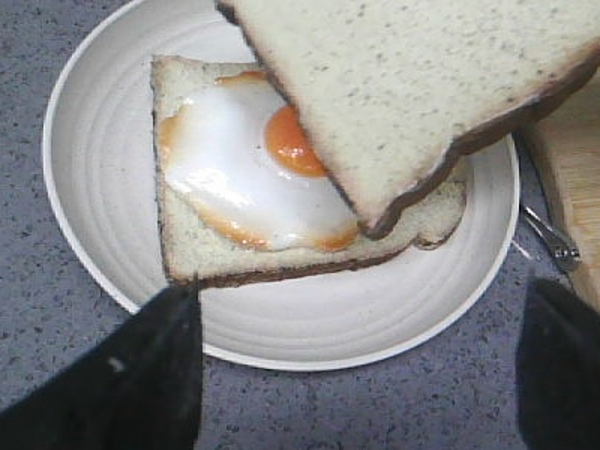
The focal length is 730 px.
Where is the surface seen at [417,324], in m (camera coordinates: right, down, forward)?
(0.046, 0.039, 0.289)

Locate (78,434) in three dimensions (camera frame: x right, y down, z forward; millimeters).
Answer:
(-22, 21, 79)

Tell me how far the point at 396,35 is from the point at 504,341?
0.459 ft

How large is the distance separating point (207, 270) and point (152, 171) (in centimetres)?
5.8

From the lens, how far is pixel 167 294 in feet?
0.365

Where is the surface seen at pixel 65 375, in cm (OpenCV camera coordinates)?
(-2.7, 1.7, 8.9)

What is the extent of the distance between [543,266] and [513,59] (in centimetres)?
12.6

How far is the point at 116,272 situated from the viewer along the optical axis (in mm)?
280

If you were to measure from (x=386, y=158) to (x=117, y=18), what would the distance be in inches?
6.10

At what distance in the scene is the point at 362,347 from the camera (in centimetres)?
28.4

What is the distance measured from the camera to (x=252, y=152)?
0.302m

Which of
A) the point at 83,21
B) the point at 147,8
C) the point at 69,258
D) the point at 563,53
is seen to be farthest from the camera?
the point at 83,21

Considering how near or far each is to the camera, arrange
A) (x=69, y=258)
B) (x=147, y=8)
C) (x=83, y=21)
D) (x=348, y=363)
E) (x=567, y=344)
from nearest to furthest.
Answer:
(x=567, y=344)
(x=348, y=363)
(x=69, y=258)
(x=147, y=8)
(x=83, y=21)

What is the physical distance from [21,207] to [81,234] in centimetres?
4.0

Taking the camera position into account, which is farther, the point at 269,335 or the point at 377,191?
the point at 269,335

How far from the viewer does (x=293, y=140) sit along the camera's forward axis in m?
0.306

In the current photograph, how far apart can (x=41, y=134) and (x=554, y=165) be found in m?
0.230

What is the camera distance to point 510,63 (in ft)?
0.759

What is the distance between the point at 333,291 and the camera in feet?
0.998

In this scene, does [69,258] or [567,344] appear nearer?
[567,344]

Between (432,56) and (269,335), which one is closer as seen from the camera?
(432,56)

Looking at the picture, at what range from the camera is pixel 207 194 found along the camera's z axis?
0.960 ft

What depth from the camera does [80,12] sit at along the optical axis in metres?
0.356
